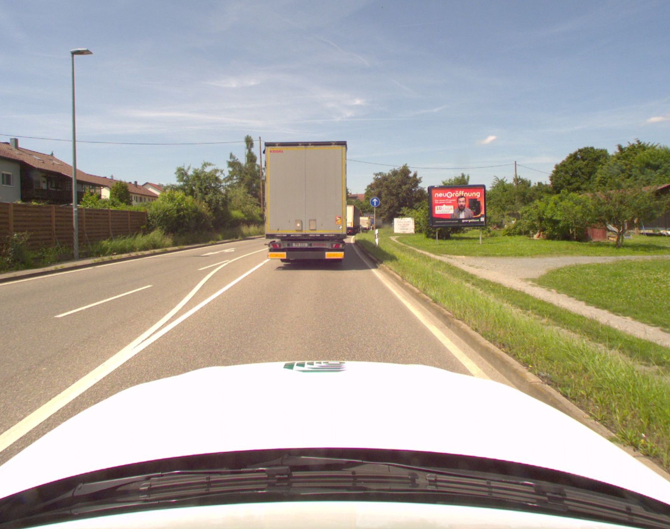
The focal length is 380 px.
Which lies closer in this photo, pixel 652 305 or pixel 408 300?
pixel 408 300

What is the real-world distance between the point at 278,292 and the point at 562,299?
6603mm

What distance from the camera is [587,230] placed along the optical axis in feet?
92.7

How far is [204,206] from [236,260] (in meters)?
13.6

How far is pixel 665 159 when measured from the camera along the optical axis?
156ft

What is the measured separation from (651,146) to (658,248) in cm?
3988

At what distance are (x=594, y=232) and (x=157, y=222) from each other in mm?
30335

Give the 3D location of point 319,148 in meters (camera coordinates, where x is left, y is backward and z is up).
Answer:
(0.50, -11.35, 3.54)

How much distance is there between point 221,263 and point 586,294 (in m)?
11.0

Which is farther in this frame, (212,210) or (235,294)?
(212,210)

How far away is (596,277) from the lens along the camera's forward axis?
448 inches

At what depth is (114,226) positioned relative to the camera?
56.8 feet

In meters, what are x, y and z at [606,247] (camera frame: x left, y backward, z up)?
(-15.33, -22.81, 1.05)

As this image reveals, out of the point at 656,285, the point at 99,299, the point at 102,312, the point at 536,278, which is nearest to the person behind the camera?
the point at 102,312

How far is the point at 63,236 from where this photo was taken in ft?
45.4

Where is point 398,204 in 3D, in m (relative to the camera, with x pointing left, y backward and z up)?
(-7.91, -48.66, 7.72)

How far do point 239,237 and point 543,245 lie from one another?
23162mm

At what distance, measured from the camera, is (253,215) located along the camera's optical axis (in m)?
41.2

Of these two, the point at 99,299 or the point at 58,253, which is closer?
the point at 99,299

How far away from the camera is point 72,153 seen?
1347cm

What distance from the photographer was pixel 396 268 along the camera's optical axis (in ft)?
34.3

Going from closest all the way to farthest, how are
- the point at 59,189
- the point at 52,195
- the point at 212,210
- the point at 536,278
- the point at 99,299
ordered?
the point at 99,299
the point at 536,278
the point at 212,210
the point at 52,195
the point at 59,189

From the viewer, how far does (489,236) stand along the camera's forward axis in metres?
34.3
